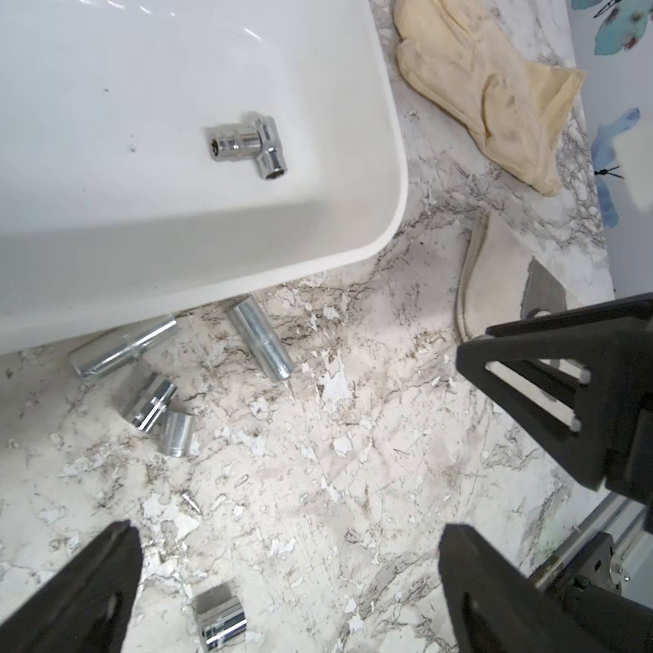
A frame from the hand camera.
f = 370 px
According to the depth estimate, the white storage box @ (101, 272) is 17.5 centimetres from the camera.
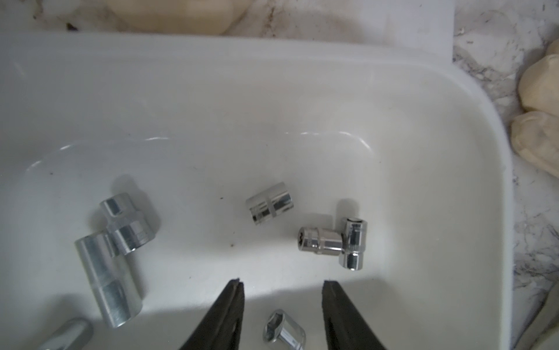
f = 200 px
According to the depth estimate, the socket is 13.1 centimetres from the camera.
